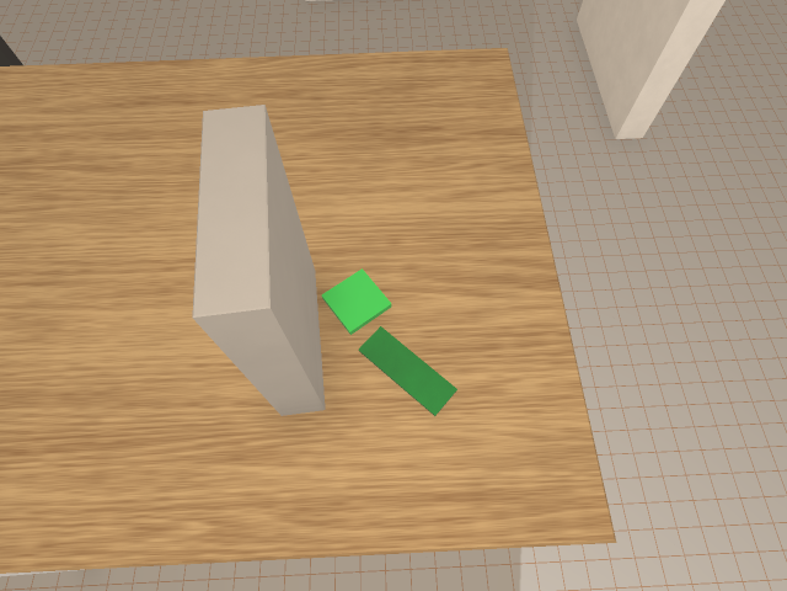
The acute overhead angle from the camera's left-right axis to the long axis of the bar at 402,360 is 41°.
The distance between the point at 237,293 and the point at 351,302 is 22.7cm.
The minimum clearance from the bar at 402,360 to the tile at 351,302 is 1.1cm.
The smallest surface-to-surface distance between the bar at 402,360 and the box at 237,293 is 3.4cm.
